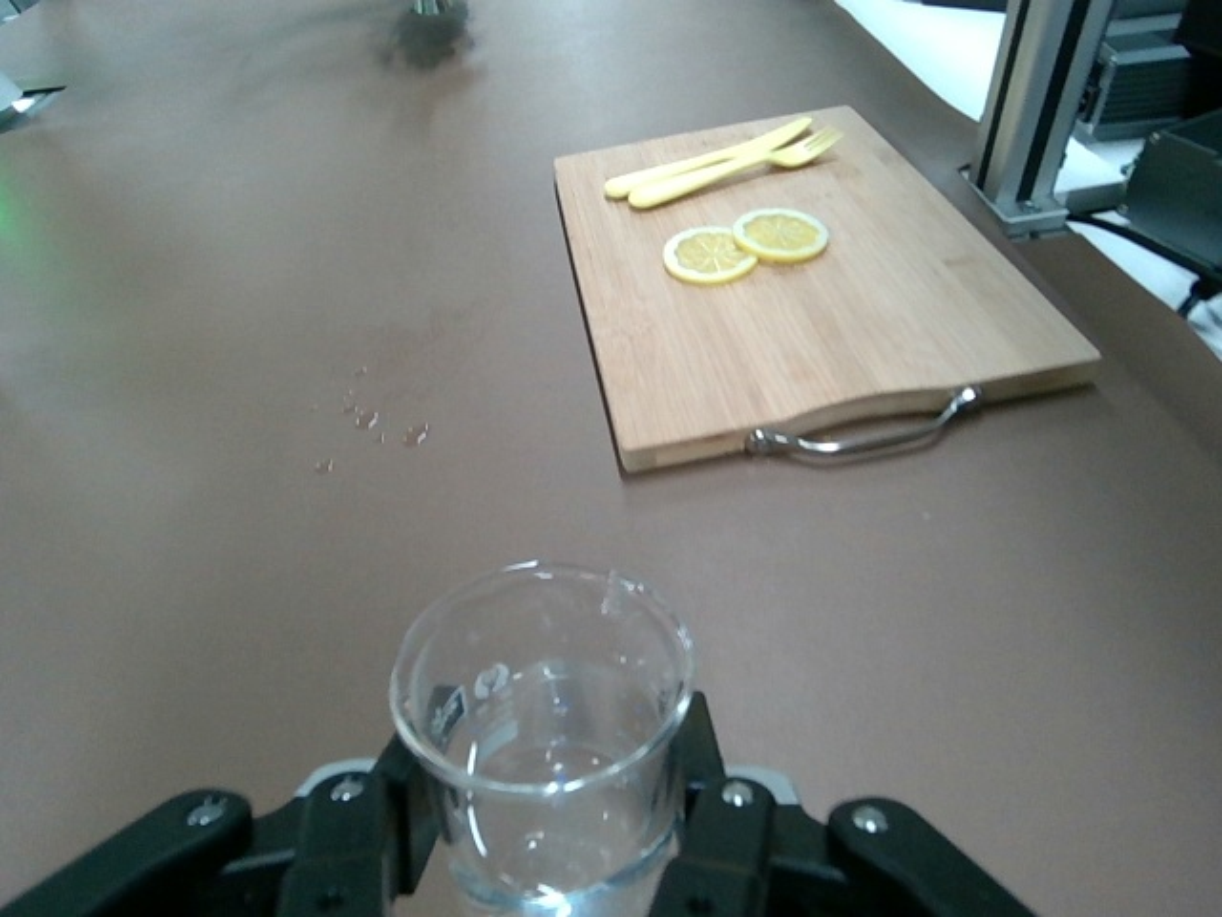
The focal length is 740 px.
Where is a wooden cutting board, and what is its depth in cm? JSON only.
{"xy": [909, 314], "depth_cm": 38.7}
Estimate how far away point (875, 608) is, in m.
0.291
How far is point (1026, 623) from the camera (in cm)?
27.9
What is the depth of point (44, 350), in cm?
50.1
